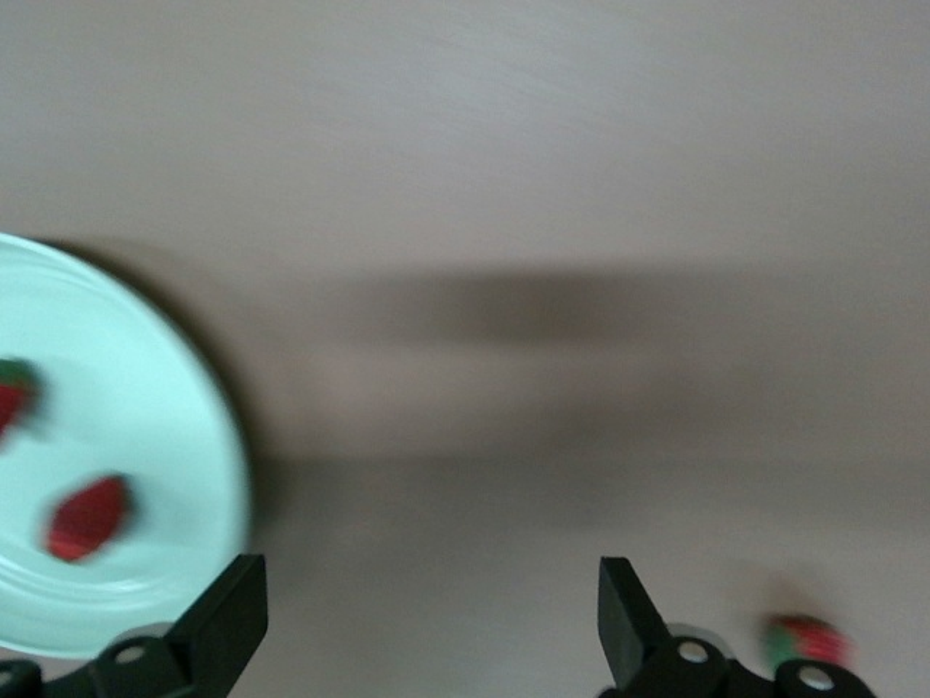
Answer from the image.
Does moving the gripper forward 2 inches result in the fingertips passing the plate at (144, 422)? Yes or no?
Answer:
No
The lone berry at (807, 642) is fixed in place; which horizontal direction should the plate at (144, 422) be shifted to reach it?
Answer:
right
Say the robot moves its gripper 1.8 inches forward in the direction it's pointing. Would the fingertips end up short of where they'd be level with the lone berry at (807, 642)? Yes or no?
Answer:
Yes
To get to the lone berry at (807, 642), what vertical direction in the photo does the plate at (144, 422) need to move in?
Answer:
down
